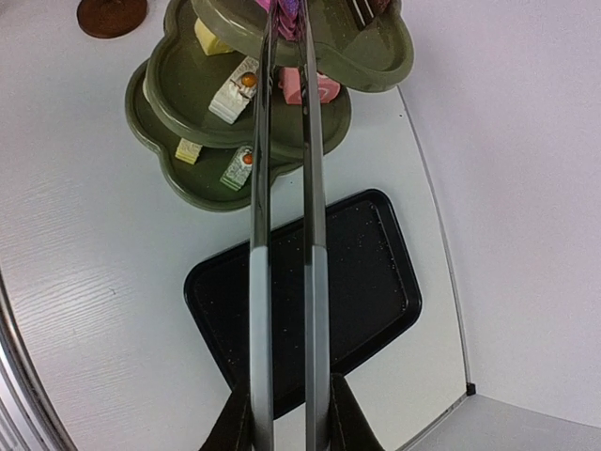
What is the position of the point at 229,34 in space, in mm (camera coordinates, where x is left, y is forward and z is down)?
(38, 164, -112)

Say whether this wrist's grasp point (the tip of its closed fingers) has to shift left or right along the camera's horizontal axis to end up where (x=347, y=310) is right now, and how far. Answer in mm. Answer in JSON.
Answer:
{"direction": "right", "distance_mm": 84}

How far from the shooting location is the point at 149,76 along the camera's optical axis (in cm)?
24.7

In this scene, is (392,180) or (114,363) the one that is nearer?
(114,363)

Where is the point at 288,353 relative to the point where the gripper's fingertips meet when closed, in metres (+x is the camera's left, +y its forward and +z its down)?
(0.007, 0.339, 0.128)

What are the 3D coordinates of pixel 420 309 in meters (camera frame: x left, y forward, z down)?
(-0.217, 0.514, 0.143)

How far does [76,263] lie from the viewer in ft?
1.077

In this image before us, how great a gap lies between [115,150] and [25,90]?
0.171 m

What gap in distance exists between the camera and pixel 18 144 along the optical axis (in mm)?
300

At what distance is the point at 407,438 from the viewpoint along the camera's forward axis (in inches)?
20.52

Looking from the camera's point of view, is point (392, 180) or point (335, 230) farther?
point (392, 180)

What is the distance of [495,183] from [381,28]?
38.8 centimetres

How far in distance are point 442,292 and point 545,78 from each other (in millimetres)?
430

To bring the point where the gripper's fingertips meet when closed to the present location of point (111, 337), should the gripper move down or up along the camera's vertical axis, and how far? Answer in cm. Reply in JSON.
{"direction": "down", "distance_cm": 8.5}

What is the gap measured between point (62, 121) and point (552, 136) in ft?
2.260

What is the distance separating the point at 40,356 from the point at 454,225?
717 mm

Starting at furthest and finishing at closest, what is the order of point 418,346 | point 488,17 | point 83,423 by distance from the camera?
point 418,346 > point 488,17 > point 83,423

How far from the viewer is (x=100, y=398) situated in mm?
320

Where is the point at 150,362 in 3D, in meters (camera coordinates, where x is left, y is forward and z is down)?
(0.180, 0.355, 0.171)

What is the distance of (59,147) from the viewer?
32.6 cm

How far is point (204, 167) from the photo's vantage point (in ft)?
1.321

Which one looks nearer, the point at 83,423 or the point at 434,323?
the point at 83,423

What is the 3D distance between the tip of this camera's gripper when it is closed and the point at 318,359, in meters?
0.027

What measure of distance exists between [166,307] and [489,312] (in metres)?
0.588

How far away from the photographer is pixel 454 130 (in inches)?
20.61

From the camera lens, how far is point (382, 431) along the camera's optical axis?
0.497m

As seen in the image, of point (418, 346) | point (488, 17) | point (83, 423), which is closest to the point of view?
point (83, 423)
